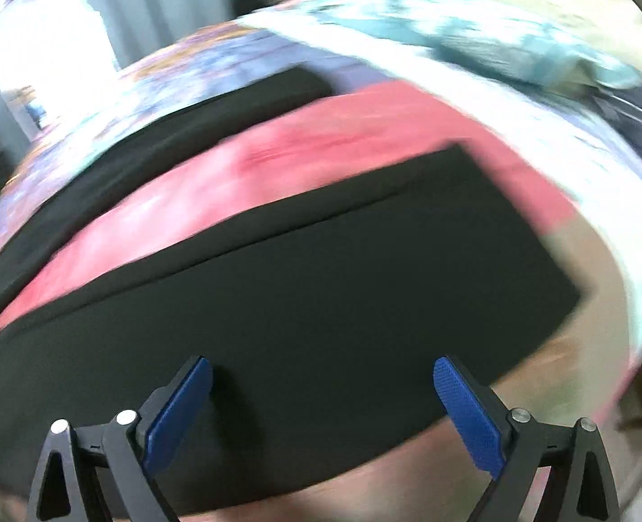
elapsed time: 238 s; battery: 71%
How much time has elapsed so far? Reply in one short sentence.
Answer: The elapsed time is 238 s.
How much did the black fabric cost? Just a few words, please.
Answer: Can't tell from the photo.
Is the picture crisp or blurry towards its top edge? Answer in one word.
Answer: Blurry
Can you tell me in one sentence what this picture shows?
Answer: Two gripper fingers with blue pads are in front of a folded black cloth, with pink and black fabric and colourful patterned bedding behind it.
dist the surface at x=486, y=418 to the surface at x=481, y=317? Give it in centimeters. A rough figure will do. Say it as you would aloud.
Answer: six centimetres
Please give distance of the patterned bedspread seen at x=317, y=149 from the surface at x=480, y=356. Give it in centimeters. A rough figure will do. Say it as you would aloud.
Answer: eighteen centimetres
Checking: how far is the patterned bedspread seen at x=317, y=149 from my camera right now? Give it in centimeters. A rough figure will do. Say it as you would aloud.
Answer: twenty centimetres
